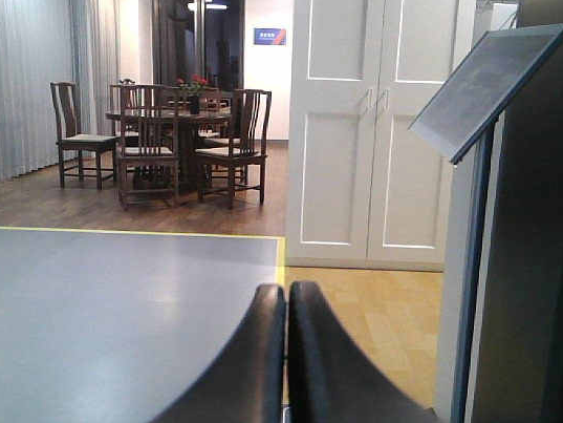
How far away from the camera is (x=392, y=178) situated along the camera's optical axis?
2837 mm

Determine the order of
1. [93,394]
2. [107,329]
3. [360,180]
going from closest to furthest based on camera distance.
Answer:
[93,394] < [107,329] < [360,180]

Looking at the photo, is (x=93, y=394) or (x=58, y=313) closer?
(x=93, y=394)

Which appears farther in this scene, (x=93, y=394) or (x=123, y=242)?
(x=123, y=242)

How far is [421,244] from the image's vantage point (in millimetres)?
2934

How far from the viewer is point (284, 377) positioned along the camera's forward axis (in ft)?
0.339

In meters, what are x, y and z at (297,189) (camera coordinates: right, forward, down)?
(0.086, 2.869, -0.121)

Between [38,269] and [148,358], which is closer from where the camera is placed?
[148,358]

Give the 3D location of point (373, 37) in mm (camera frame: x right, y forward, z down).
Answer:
(471, 2609, -891)

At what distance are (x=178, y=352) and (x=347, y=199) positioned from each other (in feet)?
4.198

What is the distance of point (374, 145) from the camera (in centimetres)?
277.6

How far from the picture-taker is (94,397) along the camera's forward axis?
1.806 meters

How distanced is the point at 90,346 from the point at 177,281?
0.692m

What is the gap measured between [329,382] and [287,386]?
3.3 centimetres

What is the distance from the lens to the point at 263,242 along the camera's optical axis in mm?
3412

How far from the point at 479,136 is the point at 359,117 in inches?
84.68

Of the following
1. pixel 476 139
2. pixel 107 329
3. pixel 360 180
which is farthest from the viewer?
pixel 360 180

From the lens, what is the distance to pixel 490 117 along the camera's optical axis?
609 mm

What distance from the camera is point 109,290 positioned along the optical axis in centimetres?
268.9

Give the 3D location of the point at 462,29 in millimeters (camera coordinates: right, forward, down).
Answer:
(919, 2589, -921)

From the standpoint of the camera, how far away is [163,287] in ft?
8.885

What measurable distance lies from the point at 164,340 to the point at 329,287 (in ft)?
3.074

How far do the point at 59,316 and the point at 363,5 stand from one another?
2097mm
